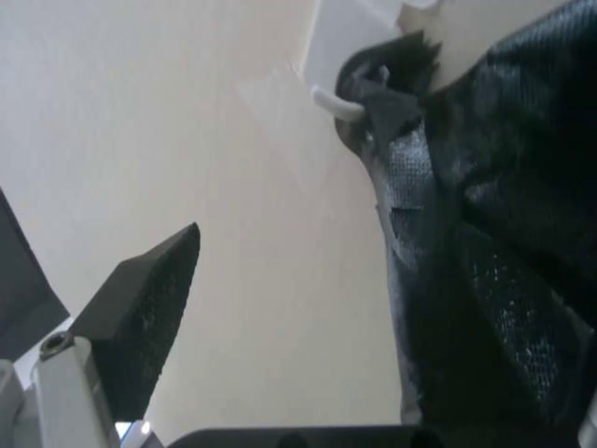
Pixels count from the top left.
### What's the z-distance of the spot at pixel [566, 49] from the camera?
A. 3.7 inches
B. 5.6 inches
A

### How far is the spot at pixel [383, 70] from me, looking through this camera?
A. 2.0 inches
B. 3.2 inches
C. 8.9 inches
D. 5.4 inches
D

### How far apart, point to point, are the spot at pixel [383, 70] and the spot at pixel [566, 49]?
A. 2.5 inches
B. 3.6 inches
A

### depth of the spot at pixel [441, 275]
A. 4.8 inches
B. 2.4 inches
A

